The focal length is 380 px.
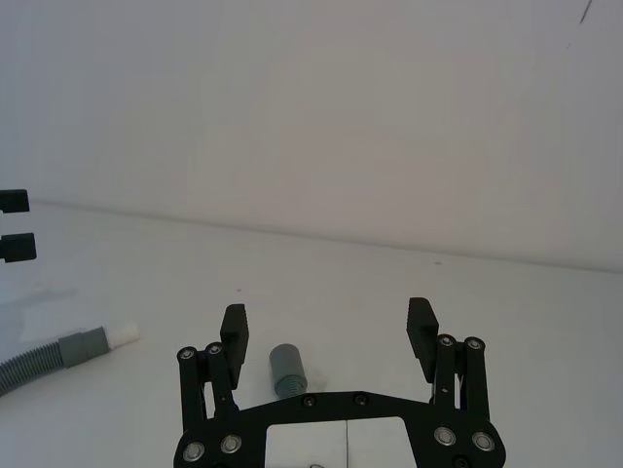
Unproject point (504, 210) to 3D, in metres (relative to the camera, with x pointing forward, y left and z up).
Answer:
(0.555, -0.279, 0.035)

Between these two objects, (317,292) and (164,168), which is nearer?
(317,292)

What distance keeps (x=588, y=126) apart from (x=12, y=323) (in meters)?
0.713

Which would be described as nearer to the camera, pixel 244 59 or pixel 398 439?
pixel 398 439

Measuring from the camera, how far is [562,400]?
1.152ft

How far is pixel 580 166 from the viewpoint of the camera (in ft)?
1.681

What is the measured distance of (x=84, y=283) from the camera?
45.2 centimetres

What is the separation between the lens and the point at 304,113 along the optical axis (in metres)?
0.523

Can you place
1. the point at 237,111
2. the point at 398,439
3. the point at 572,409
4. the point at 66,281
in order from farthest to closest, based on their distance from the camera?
the point at 237,111 → the point at 66,281 → the point at 572,409 → the point at 398,439

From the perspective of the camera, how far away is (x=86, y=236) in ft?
1.777

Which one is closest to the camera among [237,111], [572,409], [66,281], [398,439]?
[398,439]

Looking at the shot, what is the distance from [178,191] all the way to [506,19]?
1.661ft

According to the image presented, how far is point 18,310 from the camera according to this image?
41.0 cm

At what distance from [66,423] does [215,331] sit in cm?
14.3

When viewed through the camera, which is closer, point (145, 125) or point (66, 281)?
point (66, 281)

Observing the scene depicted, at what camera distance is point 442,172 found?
53.9cm

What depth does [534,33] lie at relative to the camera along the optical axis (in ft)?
1.453

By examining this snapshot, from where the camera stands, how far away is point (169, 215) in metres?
0.637

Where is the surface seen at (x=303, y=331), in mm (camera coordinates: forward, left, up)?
(404, 11, -102)

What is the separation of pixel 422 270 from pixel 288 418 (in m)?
0.426

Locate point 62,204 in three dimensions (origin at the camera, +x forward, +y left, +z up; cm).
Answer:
(64.8, 42.9, 5.1)

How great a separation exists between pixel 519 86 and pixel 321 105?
0.818 ft

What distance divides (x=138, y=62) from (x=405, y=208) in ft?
1.402
